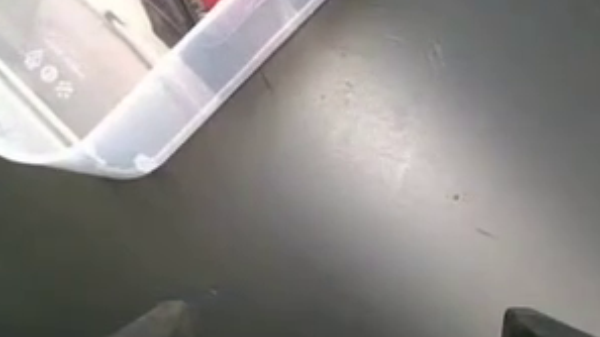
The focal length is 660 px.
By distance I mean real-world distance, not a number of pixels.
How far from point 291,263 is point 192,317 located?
0.04 meters

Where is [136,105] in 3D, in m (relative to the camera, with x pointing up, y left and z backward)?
(0.017, 0.046, -0.186)

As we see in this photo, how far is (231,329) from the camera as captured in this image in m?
0.25

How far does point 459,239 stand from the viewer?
25.1 centimetres

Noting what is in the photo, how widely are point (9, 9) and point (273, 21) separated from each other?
116 mm

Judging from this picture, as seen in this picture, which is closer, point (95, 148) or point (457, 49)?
point (95, 148)

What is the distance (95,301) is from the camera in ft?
0.83

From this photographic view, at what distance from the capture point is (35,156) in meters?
0.19

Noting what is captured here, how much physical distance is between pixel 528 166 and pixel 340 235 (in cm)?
7.7

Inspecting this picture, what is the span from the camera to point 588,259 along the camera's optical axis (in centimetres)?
24.7

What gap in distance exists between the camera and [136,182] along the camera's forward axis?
10.26 inches

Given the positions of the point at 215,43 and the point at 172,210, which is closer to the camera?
the point at 215,43

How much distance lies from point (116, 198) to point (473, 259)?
0.462 ft

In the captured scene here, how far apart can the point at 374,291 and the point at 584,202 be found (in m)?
0.09

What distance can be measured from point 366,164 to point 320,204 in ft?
0.08

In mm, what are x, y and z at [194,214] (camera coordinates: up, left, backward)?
(-18, 41, -257)

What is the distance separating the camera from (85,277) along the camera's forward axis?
0.25 m

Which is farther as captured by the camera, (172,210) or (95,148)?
(172,210)

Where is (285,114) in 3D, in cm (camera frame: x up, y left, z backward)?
(2.1, 0.6, -26.3)

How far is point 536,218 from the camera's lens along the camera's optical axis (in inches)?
9.89

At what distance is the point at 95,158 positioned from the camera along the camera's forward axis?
19.7 cm
